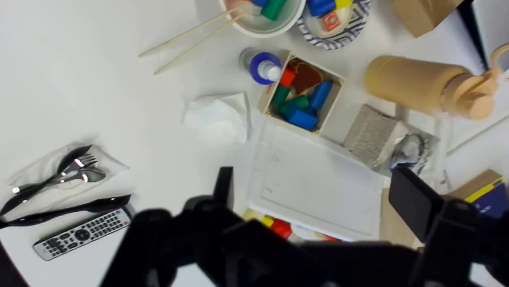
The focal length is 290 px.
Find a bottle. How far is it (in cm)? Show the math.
Location: (260, 62)
Edge pixels: (250, 75), (272, 53)
Apparent size = sqrt((272 - 250)**2 + (75 - 53)**2) = 31 px
Physical size ~ 4.7 cm
Depth = focal length * physical size / apparent size = 290 * 4.7 / 31 = 44.0 cm
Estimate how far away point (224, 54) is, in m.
0.575
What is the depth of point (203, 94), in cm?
59.7
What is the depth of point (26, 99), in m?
0.540
